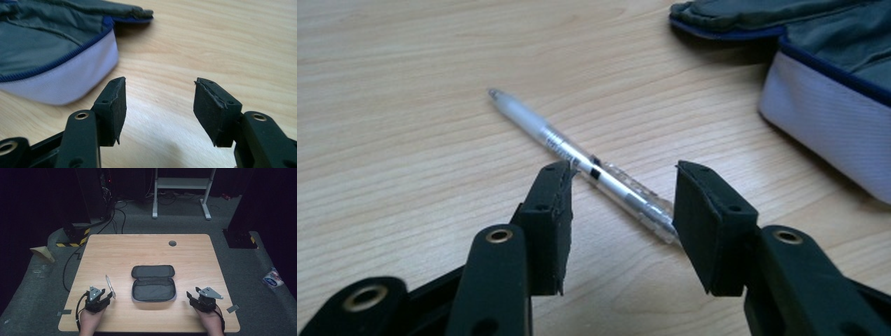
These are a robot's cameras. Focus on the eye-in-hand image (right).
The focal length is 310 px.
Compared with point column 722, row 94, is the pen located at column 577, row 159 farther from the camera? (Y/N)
N

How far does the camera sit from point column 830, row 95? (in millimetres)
142

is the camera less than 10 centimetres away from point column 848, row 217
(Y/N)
N

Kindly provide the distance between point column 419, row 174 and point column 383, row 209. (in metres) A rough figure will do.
0.02

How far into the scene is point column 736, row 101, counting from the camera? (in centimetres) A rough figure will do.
19

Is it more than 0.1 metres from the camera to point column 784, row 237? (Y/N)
N

